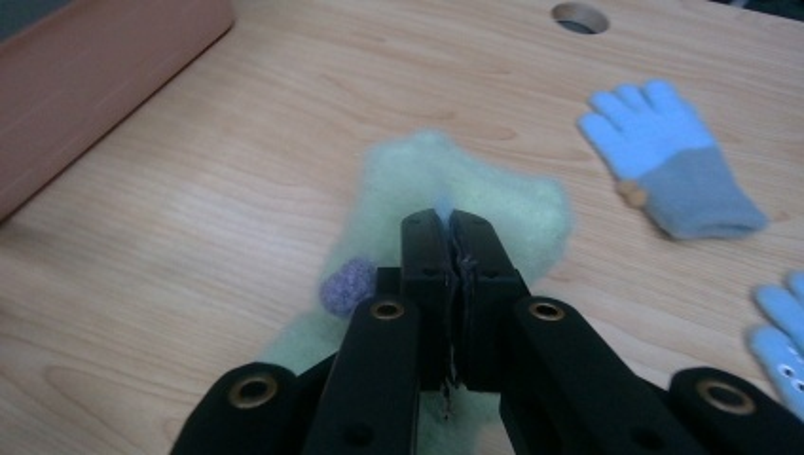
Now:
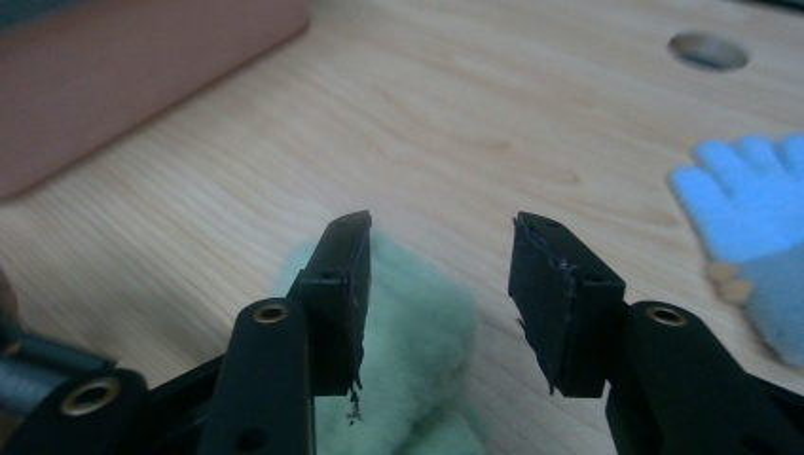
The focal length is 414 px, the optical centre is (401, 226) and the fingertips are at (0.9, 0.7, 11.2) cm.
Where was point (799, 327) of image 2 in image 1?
[680, 213]
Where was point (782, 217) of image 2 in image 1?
[655, 141]
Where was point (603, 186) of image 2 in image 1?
[534, 137]
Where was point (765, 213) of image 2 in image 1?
[645, 139]
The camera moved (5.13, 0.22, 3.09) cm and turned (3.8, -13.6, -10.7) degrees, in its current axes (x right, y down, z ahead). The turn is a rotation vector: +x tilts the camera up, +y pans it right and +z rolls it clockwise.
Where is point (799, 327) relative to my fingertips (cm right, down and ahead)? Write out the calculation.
In image 1: (680, 213)
Lens distortion: small
Corrected for the turn = (680, 213) rotated by (-3.8, 13.6, 10.7) degrees = (849, 316)
Parallax in x = 849 − 799 = 50 px
Pixels from centre = 849 − 401 = 448 px
Depth = (focal length × move right − pixels from centre × move ahead) / parallax = (414 × 5.13 − 448 × 3.09) / 50 = (2123.82 − 1384.32) / 50 = 739.5 / 50 = 14.8 cm
Right of the camera ≈ 14.4 cm
Down from the camera ≈ 3.6 cm
Offset = (right, down, depth) − fingertips = (14.4, 3.6, 14.8) − (0.9, 0.7, 11.2) = (13.5, 2.9, 3.6) cm
Between the fingers? no
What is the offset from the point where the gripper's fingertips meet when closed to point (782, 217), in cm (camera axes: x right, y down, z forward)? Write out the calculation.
In image 1: (655, 141)
Lens distortion: small
Corrected for the turn = (655, 141) rotated by (-3.8, 13.6, 10.7) degrees = (825, 223)
Parallax in x = 825 − 782 = 43 px
Pixels from centre = 825 − 401 = 424 px
Depth = (focal length × move right − pixels from centre × move ahead) / parallax = (414 × 5.13 − 424 × 3.09) / 43 = (2123.82 − 1310.16) / 43 = 813.66 / 43 = 18.9 cm
Right of the camera ≈ 17.6 cm
Down from the camera ≈ -0.5 cm
Offset = (right, down, depth) − fingertips = (17.6, -0.5, 18.9) − (0.9, 0.7, 11.2) = (16.7, -1.2, 7.7) cm
Between the fingers? no
